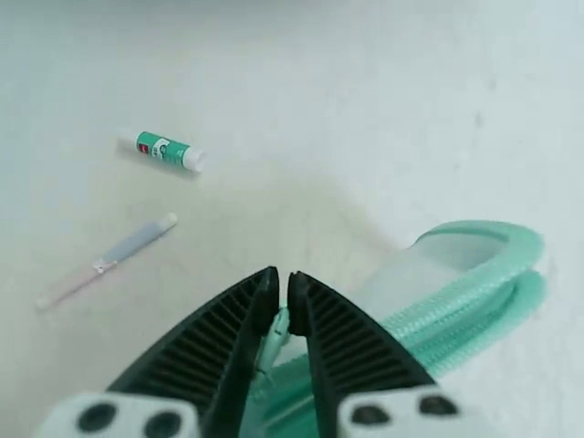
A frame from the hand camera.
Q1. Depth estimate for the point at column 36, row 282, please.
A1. approximately 36.5 cm

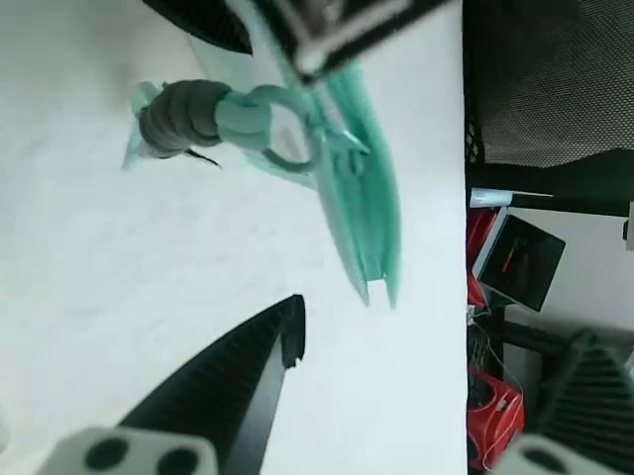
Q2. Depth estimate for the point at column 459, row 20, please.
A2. approximately 54.6 cm

